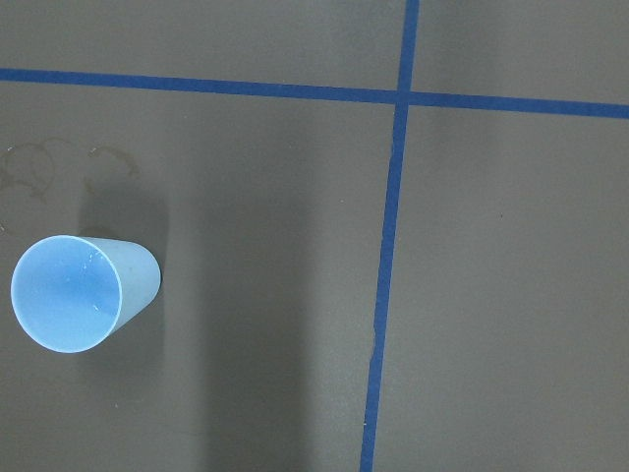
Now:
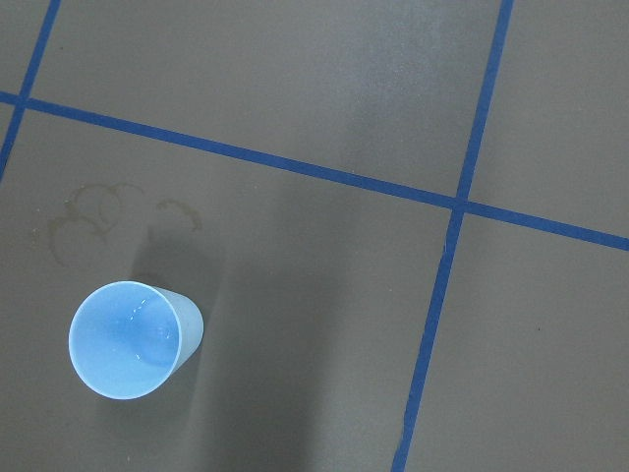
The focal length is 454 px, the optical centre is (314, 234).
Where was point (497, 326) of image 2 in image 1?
[457, 220]
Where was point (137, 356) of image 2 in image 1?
[99, 309]
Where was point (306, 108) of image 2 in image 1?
[222, 21]
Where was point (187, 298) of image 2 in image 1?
[136, 244]
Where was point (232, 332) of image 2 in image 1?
[190, 271]
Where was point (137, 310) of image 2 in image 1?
[87, 264]
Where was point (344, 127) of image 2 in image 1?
[266, 34]
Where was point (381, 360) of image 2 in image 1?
[344, 273]
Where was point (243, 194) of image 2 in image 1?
[173, 127]
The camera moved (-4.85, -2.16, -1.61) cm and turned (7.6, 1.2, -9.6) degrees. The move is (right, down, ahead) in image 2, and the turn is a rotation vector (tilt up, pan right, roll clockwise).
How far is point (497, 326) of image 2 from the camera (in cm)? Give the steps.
Match in image 1: (457, 220)
Lens distortion: small
Without the rotation = (457, 220) rotated by (-7.6, -1.2, 9.6) degrees = (443, 303)
Shift in x = 443 − 497 = -54 px
Pixels from centre = 443 − 314 = 129 px
Depth = (focal length × move right − pixels from centre × move ahead) / shift = (454 × (-4.85) − 129 × (-1.61)) / (-54) = (-2201.9 − (-207.69)) / (-54) = -1994.21 / (-54) = 36.9 cm
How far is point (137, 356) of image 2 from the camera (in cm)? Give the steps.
Match in image 1: (99, 309)
Lens distortion: small
Without the rotation = (99, 309) rotated by (-7.6, -1.2, 9.6) degrees = (66, 334)
Shift in x = 66 − 137 = -71 px
Pixels from centre = 66 − 314 = -248 px
Depth = (focal length × move right − pixels from centre × move ahead) / shift = (454 × (-4.85) − (-248) × (-1.61)) / (-71) = (-2201.9 − 399.28) / (-71) = -2601.18 / (-71) = 36.6 cm
